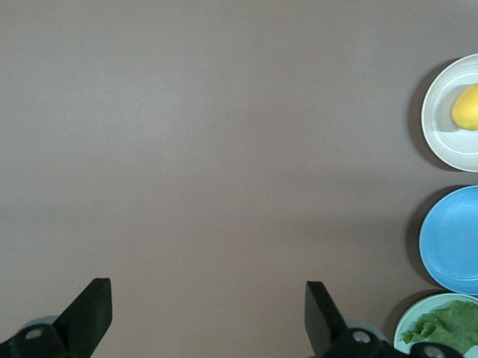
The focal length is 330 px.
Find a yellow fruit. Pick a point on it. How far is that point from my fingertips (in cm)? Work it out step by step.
Where the fingertips would meet: pixel (209, 297), depth ≈ 16.4 cm
Yellow fruit: pixel (475, 110), depth ≈ 50.5 cm
Forward = object depth − fingertip depth = 50.5 − 16.4 = 34.1 cm
Right of the fingertips ≈ 39.1 cm
Down from the fingertips ≈ -15.9 cm
Distance = √(forward² + right² + down²) = √(34.1² + 39.1² + (-15.9)²) = 54.3 cm
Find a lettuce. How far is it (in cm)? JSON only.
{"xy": [454, 326], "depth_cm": 59.3}
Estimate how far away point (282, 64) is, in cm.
57.9
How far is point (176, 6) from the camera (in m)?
0.577
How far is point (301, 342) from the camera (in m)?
0.627
